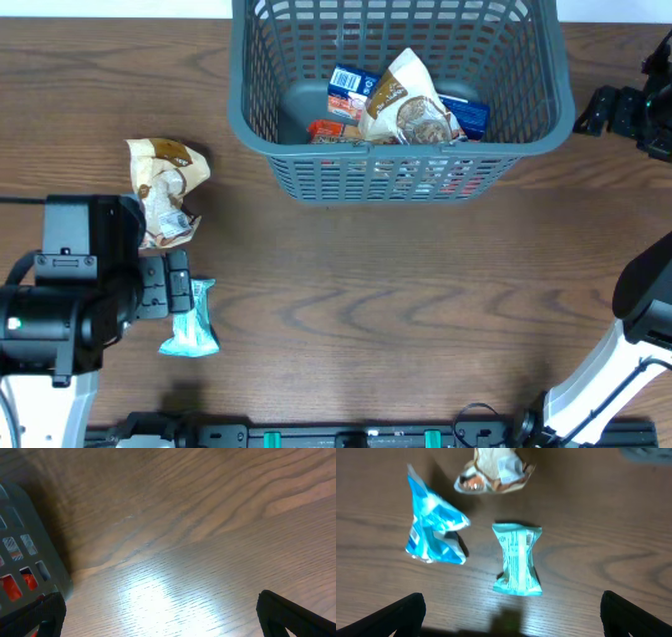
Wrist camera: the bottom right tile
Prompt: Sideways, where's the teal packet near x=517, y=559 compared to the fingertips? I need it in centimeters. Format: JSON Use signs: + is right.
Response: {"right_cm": 2.0}

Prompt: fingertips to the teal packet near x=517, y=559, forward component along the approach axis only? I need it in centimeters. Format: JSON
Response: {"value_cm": 16.6}

